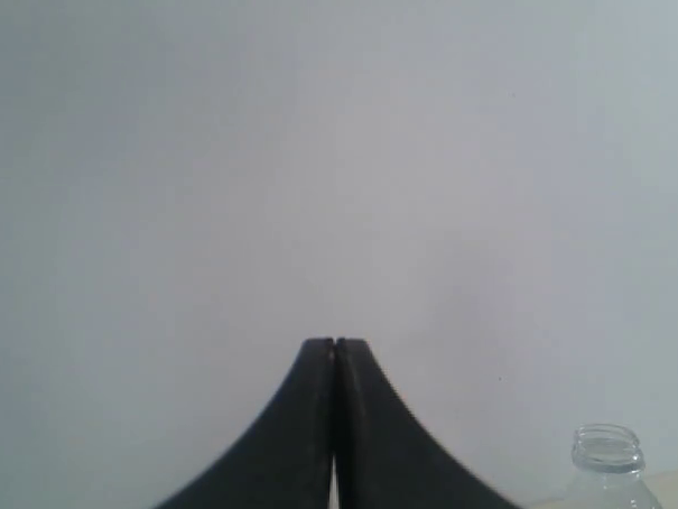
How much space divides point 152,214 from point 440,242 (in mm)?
324

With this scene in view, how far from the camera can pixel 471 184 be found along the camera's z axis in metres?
0.633

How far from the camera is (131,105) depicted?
0.553m

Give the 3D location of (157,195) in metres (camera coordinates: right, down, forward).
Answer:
(-0.191, -0.062, 0.578)

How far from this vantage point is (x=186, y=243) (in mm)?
596

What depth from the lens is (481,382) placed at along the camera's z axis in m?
0.689

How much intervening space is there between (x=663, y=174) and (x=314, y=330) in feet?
1.492

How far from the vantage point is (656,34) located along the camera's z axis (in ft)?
2.063

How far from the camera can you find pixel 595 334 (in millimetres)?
707

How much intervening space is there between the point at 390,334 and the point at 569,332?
0.230 m

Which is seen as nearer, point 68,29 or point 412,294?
point 68,29

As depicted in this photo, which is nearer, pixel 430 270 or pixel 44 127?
pixel 44 127

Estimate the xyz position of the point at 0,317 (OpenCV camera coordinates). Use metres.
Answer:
(-0.350, 0.065, 0.577)

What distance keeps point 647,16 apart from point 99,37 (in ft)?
1.946

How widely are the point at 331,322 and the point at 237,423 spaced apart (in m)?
0.155

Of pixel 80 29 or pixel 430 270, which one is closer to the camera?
pixel 80 29

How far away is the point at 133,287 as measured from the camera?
0.595 meters

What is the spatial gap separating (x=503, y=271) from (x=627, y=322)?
0.182m

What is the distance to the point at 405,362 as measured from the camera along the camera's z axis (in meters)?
0.668

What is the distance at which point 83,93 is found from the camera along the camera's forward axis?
544 mm

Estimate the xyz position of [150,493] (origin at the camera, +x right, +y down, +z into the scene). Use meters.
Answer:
(-0.209, 0.265, 0.626)
